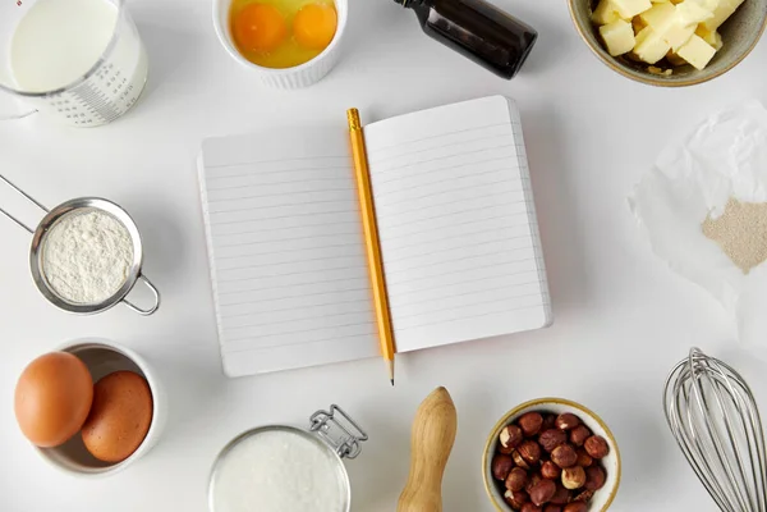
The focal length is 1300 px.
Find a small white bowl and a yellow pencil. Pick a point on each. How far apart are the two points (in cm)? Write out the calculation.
Small white bowl: at (100, 368), depth ≈ 83.7 cm
Yellow pencil: at (372, 240), depth ≈ 83.6 cm
Gap across the image ≈ 19.4 cm
Depth gap = 83.7 - 83.6 = 0.1 cm
Distance = √(gap across the image² + depth gap²) = √(19.4² + 0.1²) = 19.4 cm
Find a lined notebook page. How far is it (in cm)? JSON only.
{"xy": [457, 224], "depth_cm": 83.2}
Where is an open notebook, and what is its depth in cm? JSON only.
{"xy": [419, 237], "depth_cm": 83.1}
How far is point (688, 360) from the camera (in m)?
0.833
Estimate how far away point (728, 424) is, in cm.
82.7
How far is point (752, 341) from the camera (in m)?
0.849
